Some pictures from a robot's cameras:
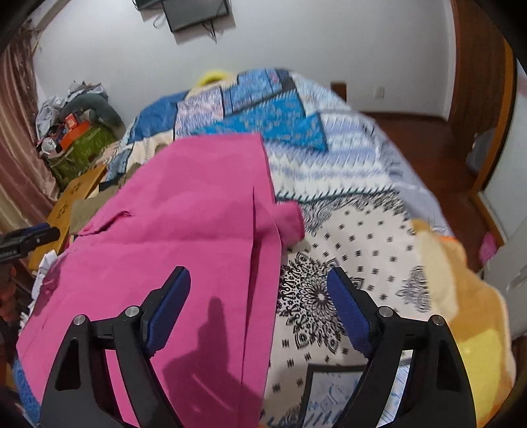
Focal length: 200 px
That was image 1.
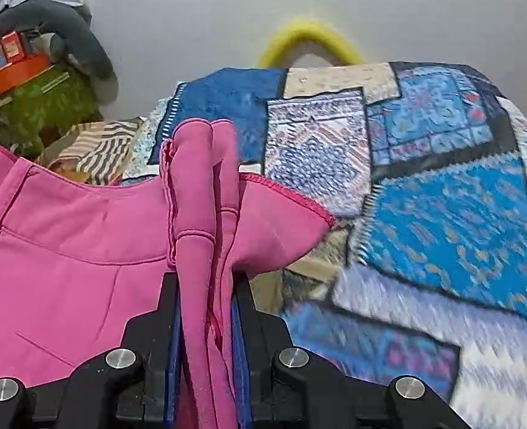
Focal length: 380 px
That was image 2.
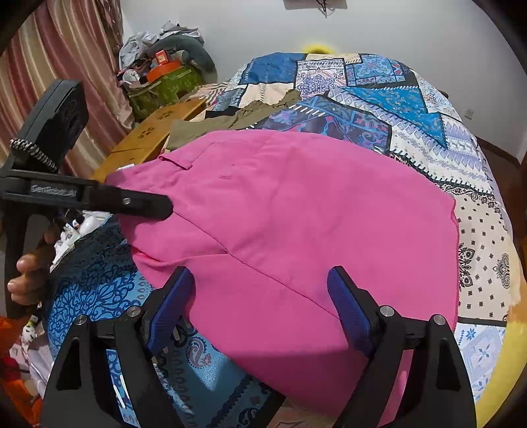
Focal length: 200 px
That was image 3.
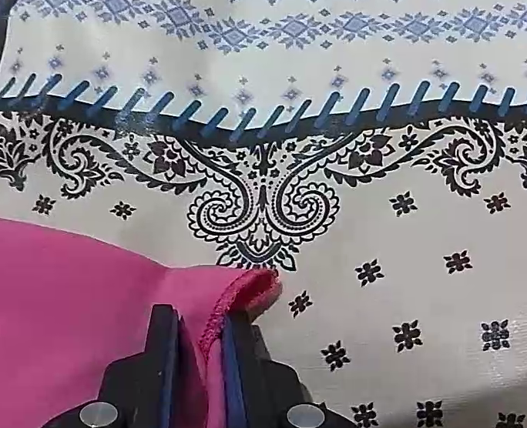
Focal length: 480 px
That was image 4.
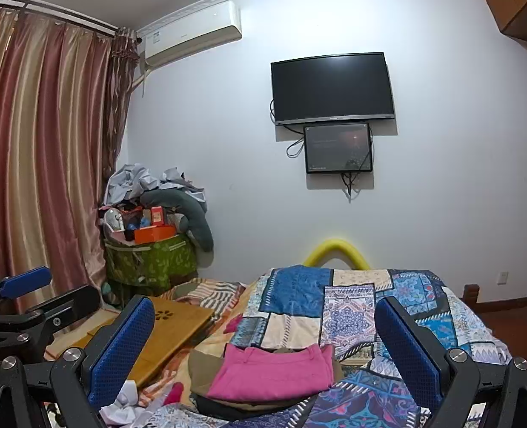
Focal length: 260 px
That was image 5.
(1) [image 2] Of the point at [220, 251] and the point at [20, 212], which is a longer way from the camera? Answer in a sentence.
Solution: Between the point at [220, 251] and the point at [20, 212], the one lying at greater depth is the point at [20, 212].
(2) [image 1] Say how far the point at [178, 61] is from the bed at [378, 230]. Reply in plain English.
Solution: Straight-line distance, the point at [178, 61] to the bed at [378, 230]: 1582 mm.
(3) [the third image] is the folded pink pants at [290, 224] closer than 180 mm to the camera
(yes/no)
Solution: Yes
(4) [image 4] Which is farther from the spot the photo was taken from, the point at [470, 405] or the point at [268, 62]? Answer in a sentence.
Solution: In terms of distance to the camera, between the point at [470, 405] and the point at [268, 62] the larger belongs to the point at [268, 62].
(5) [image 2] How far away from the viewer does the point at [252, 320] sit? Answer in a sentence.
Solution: Along the camera's viewing axis, the point at [252, 320] is 96 mm out.
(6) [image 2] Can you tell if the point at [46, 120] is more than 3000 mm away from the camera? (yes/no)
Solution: No
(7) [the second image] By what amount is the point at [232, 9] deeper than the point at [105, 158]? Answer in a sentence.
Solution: Along the viewing axis, the point at [232, 9] lies beyond the point at [105, 158] by 411 mm.
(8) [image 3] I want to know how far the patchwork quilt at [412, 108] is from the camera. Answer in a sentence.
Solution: Looking through the camera, the patchwork quilt at [412, 108] is about 310 mm away.
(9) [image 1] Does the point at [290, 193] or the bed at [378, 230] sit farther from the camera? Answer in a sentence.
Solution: Of the point at [290, 193] and the bed at [378, 230], the one sitting further away is the point at [290, 193].
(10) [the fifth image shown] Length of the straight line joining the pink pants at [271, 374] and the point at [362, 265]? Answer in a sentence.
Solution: The vector from the pink pants at [271, 374] to the point at [362, 265] has a length of 1253 mm.
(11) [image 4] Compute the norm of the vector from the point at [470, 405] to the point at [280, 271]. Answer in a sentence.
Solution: Going straight from the point at [470, 405] to the point at [280, 271] covers 65 mm.
